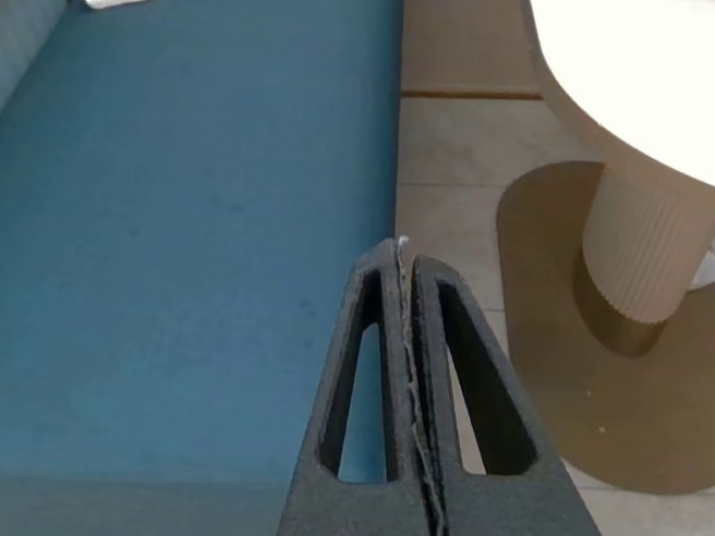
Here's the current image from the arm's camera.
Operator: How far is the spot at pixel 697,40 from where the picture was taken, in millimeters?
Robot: 437 millimeters.
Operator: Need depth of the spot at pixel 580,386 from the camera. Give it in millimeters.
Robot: 1124 millimeters.
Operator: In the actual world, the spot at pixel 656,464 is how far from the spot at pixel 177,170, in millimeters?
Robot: 794 millimeters.
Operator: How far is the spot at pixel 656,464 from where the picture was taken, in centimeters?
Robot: 103.6 centimeters.
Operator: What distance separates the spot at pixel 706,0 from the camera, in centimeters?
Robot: 47.0 centimeters.
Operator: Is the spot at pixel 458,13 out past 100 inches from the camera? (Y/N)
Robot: N.
